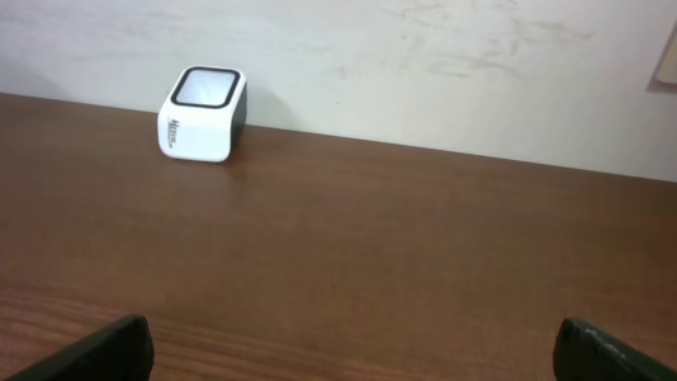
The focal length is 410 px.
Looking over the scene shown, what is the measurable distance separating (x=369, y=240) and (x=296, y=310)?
0.118m

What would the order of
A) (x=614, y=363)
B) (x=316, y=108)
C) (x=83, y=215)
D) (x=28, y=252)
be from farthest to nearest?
(x=316, y=108) → (x=83, y=215) → (x=28, y=252) → (x=614, y=363)

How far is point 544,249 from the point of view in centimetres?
42.2

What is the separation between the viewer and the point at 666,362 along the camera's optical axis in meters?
0.305

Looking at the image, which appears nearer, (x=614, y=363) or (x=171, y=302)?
(x=614, y=363)

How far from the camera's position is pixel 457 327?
323 millimetres

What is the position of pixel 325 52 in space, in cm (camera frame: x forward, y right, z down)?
(58.2, -1.8, -19.5)

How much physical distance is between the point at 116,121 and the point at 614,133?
737 millimetres

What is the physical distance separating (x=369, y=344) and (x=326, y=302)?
0.167ft

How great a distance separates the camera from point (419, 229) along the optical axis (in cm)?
43.6

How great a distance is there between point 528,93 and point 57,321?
590 mm

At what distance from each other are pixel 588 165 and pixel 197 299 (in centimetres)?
58.1

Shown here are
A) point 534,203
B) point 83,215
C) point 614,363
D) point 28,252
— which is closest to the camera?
point 614,363

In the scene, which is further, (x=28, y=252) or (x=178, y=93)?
(x=178, y=93)

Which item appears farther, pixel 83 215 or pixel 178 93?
pixel 178 93

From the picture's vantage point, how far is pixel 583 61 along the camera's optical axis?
540 millimetres

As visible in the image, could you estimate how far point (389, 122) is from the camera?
620 millimetres

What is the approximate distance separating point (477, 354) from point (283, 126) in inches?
17.80

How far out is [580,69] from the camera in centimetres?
54.5

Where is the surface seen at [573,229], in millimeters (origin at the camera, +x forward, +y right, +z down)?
(462, 270, 44)

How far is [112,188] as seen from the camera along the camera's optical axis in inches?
18.07

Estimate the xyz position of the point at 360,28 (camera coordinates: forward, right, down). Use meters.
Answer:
(0.559, 0.031, -0.221)

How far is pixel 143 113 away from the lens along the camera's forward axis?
0.656m
